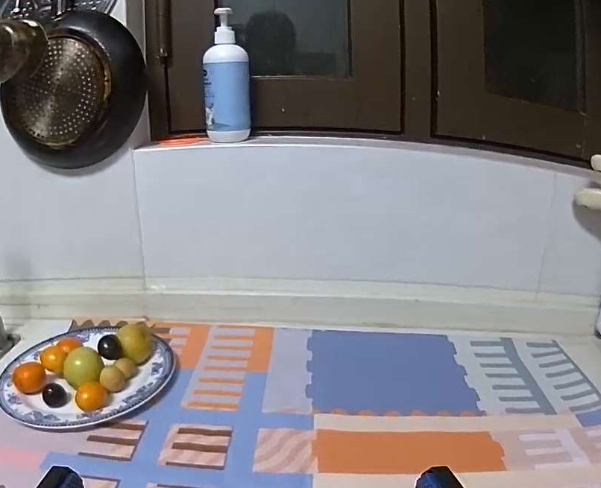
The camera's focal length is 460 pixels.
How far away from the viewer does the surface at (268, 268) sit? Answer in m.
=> About 0.629 metres.
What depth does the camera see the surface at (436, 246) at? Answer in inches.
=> Looks like 24.3 inches.
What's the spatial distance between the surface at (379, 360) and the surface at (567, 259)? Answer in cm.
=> They're about 34.2 centimetres apart.
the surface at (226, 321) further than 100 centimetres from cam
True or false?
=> False.
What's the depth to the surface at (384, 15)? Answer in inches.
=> Roughly 23.3 inches from the viewpoint.
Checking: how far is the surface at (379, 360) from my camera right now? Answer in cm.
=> Looks like 53.9 centimetres.
